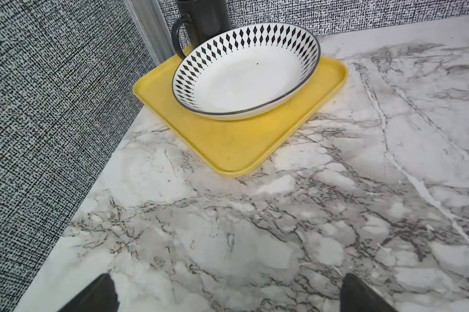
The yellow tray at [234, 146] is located 18.6 cm from the end effector's fingertips.
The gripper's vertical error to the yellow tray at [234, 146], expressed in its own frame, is 2.7 cm down.
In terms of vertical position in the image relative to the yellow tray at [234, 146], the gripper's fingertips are further down.
